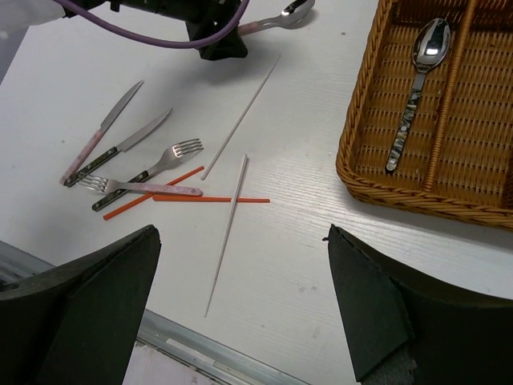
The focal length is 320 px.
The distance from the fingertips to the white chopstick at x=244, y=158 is 31.7 centimetres.
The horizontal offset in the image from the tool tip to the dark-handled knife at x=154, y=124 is 16.9 centimetres left.
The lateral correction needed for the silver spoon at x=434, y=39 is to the right.
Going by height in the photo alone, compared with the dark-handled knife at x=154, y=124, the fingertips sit lower.
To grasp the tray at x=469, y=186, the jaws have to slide right.
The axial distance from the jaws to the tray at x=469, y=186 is 16.3 centimetres.
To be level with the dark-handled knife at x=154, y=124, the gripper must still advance 34.6 centimetres.
